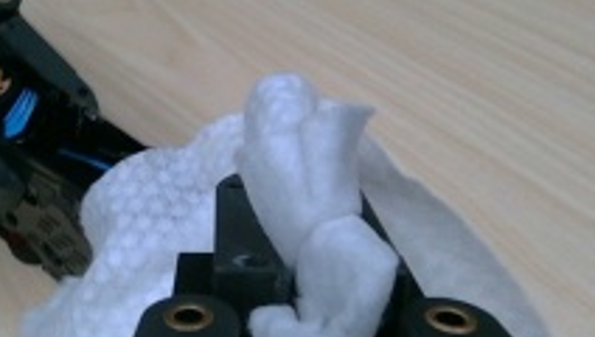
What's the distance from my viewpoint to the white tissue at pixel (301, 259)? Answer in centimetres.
I'd estimate 7.8 centimetres.
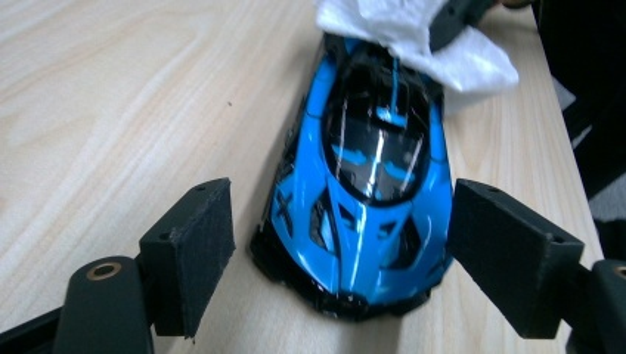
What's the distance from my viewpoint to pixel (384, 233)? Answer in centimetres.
I'd estimate 10.4 centimetres.
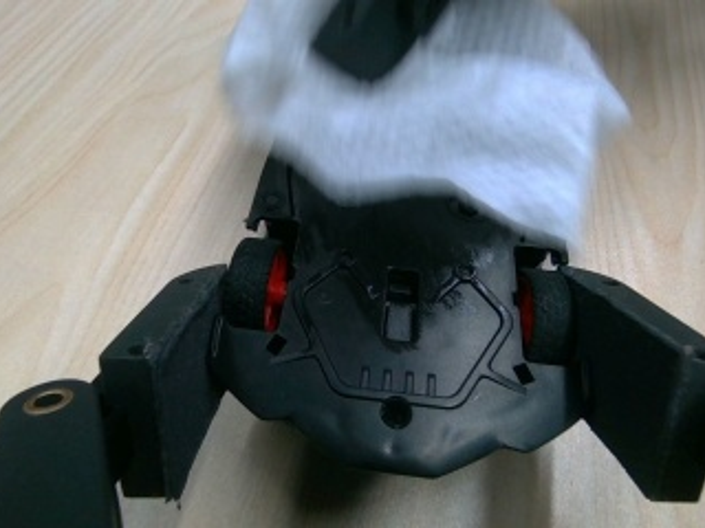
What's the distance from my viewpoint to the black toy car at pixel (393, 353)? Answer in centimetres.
I'd estimate 7.7 centimetres.
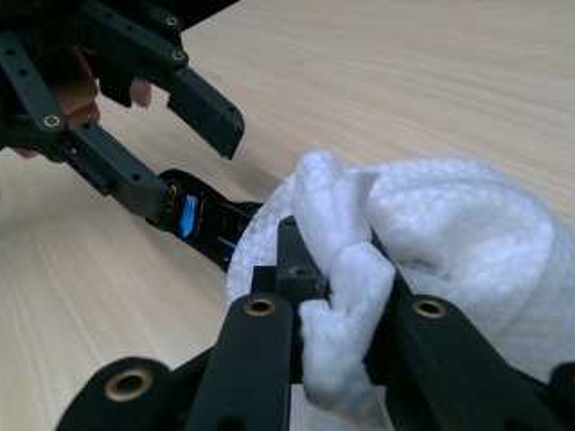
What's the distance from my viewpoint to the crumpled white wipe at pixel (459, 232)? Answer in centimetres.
I'd estimate 9.3 centimetres.
